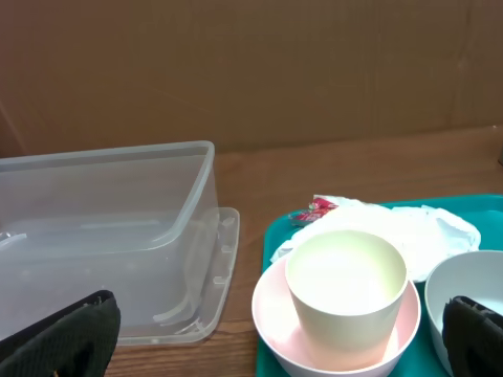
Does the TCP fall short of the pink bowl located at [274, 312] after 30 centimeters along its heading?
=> no
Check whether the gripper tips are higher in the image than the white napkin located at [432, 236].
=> No.
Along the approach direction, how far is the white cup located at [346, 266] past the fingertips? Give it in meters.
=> 0.116 meters forward.
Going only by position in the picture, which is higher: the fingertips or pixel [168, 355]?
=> The fingertips are higher in the picture.
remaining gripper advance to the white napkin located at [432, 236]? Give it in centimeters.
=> Around 20.8 centimeters to go.
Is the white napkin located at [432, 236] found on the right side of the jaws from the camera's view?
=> yes
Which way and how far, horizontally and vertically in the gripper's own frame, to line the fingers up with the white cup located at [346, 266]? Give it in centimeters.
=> Aligning the claw with the white cup located at [346, 266] in the tool frame takes 4.4 centimeters to the right and 7.8 centimeters down.
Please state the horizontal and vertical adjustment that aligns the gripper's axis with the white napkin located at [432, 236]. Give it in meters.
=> The gripper should go 0.146 meters to the right and 0.115 meters down.
